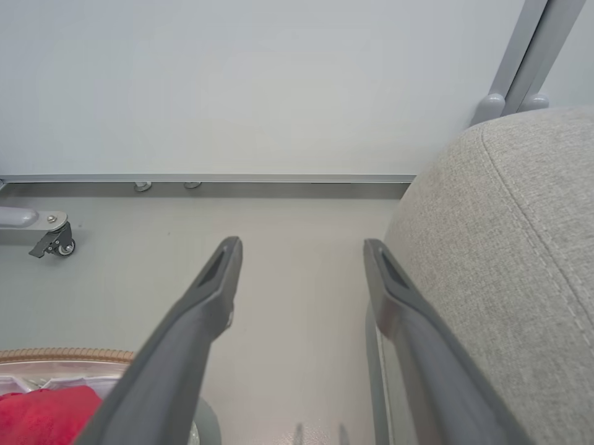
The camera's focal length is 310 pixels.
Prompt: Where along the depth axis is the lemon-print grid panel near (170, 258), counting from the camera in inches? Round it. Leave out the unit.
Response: not in the image

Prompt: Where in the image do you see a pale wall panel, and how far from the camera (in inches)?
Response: (205, 92), 19 inches

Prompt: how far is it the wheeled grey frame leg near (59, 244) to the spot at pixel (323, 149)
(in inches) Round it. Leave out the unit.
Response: 20

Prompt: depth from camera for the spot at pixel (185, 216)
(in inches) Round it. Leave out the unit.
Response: 25

